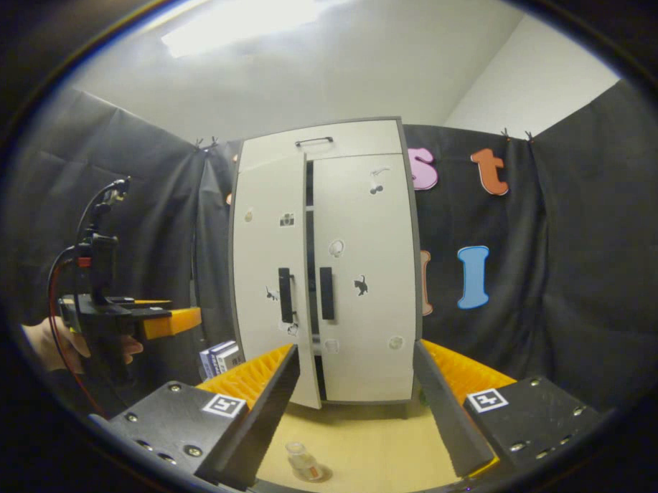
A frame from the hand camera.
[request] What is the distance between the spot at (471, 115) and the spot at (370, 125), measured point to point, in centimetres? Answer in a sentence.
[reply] Between the spot at (471, 115) and the spot at (370, 125), the distance is 200.4 cm.
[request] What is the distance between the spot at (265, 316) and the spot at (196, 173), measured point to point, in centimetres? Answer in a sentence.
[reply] Between the spot at (265, 316) and the spot at (196, 173), the distance is 103.5 cm.
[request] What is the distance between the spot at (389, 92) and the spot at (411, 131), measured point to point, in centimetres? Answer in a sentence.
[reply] Between the spot at (389, 92) and the spot at (411, 131), the distance is 156.3 cm.
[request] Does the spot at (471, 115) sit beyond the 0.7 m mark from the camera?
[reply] yes
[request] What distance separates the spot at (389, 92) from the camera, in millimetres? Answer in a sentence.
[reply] The spot at (389, 92) is at a depth of 1922 mm.
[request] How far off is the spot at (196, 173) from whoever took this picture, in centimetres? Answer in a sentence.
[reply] The distance between the lens and the spot at (196, 173) is 110.7 cm.
